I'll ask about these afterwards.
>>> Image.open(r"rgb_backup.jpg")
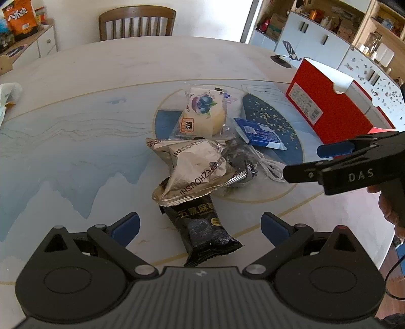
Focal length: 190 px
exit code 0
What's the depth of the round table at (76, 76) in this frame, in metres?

0.303 meters from the camera.

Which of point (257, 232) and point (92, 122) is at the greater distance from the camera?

Point (92, 122), by depth.

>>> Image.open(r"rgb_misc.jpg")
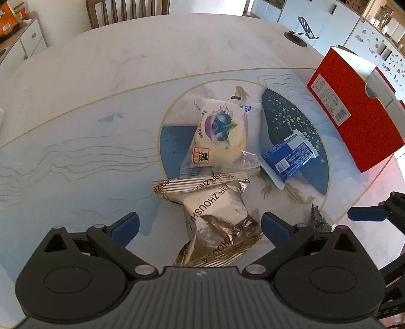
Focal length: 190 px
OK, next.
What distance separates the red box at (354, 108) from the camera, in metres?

Somewhere near 0.229 meters.

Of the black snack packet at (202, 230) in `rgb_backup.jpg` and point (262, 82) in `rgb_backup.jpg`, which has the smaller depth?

The black snack packet at (202, 230) in `rgb_backup.jpg`, I think.

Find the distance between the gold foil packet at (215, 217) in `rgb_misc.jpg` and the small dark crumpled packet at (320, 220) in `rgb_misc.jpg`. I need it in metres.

0.137 meters or so.

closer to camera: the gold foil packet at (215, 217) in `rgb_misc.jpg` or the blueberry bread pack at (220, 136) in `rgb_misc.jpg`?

The gold foil packet is nearer the lens.

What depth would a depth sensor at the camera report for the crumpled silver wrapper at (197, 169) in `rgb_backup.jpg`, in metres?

The depth is 0.176 meters.

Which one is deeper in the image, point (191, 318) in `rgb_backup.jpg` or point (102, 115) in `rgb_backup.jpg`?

Point (102, 115) in `rgb_backup.jpg` sits farther back.

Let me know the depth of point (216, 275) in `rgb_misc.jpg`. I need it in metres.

Point (216, 275) in `rgb_misc.jpg` sits about 0.056 meters away.

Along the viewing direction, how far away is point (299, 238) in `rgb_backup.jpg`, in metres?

Depth: 0.076 meters.

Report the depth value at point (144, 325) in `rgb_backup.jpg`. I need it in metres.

It's about 0.034 meters away.

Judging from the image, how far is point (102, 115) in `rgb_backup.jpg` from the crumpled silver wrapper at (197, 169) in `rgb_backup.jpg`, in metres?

It comes to 0.184 meters.

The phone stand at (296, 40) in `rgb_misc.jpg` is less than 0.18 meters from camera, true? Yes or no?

No.

